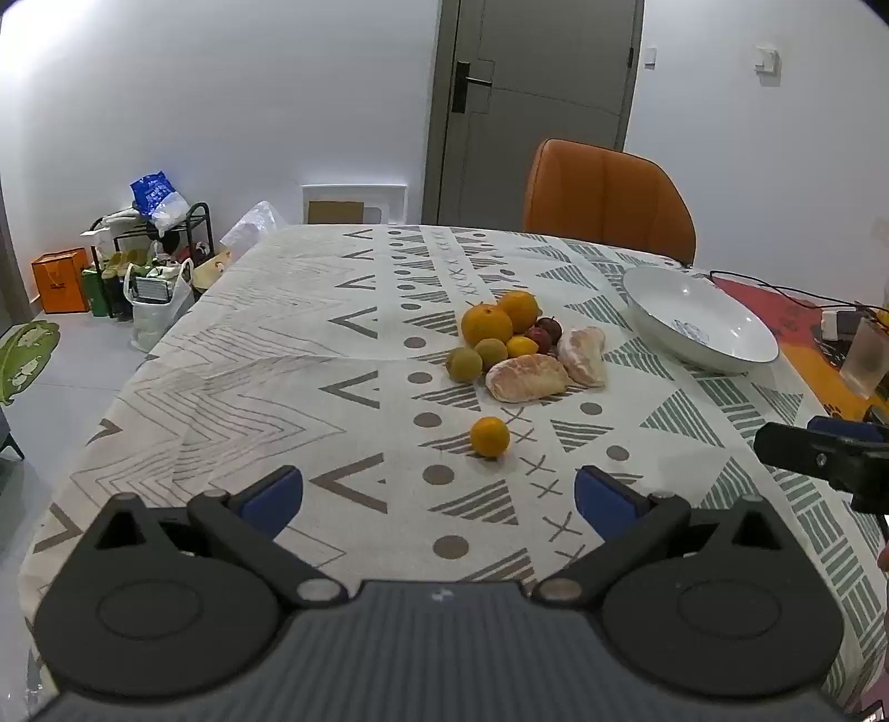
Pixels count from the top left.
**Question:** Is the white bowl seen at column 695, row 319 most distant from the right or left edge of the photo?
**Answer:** Left

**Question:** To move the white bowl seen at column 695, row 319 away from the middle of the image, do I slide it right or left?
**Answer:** Right

